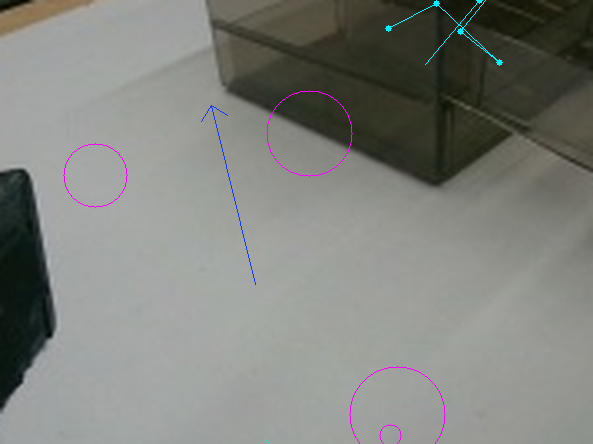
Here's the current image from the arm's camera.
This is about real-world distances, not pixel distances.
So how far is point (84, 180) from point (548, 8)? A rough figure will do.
20 cm
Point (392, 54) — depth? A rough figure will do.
26 cm
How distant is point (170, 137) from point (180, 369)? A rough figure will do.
14 cm
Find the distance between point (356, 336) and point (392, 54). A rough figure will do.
10 cm
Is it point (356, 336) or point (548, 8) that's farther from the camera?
point (548, 8)
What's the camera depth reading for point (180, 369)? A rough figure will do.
22 cm
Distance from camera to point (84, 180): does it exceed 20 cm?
yes
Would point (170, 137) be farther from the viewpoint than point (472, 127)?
yes
